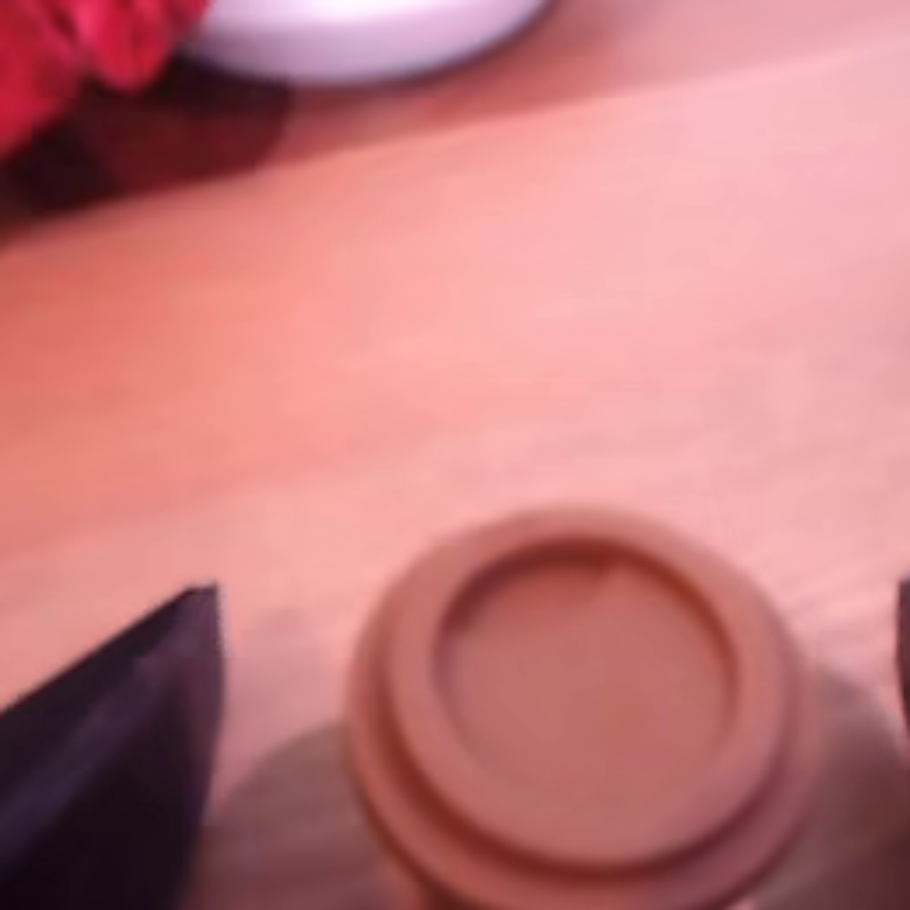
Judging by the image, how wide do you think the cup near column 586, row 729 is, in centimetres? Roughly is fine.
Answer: 3 centimetres
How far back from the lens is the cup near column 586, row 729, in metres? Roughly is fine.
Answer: 0.10 metres
